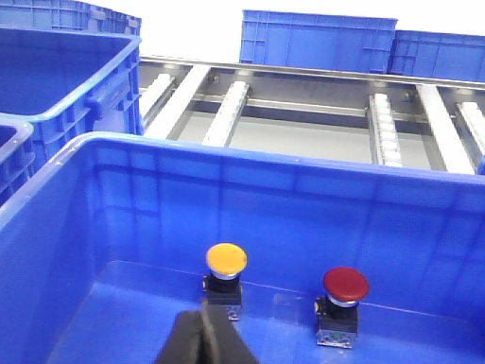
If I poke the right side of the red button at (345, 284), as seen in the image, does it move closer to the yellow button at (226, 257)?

yes

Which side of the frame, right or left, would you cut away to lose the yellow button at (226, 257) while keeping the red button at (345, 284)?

left

